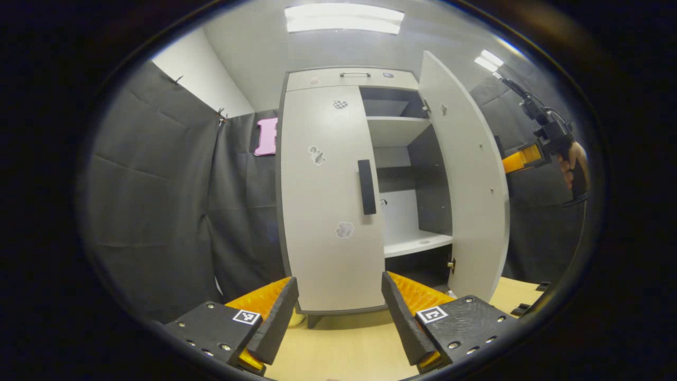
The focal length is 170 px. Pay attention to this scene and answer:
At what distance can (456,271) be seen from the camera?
0.446m

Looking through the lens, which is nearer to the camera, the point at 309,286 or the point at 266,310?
the point at 266,310

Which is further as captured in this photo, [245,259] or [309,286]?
[245,259]

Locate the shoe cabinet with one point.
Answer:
[349,79]

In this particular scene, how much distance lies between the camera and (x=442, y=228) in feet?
1.838

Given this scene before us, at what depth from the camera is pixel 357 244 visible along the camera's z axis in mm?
470

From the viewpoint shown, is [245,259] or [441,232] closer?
[441,232]

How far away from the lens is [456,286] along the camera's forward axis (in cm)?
42.0

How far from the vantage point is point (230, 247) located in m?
0.893

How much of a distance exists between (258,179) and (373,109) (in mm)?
790

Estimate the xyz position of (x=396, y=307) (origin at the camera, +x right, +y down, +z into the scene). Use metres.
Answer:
(0.041, 0.090, 0.087)

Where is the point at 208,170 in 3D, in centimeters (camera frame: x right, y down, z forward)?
(-78.7, -15.7, 80.7)

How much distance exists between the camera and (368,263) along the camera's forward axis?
0.464 metres

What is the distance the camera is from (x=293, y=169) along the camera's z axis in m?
0.496

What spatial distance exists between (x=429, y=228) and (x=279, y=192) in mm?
619

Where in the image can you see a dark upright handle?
(366, 187)

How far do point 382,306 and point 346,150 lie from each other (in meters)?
0.606

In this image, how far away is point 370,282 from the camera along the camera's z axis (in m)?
0.456

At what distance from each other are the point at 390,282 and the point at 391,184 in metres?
0.609

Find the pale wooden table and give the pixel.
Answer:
(344, 350)
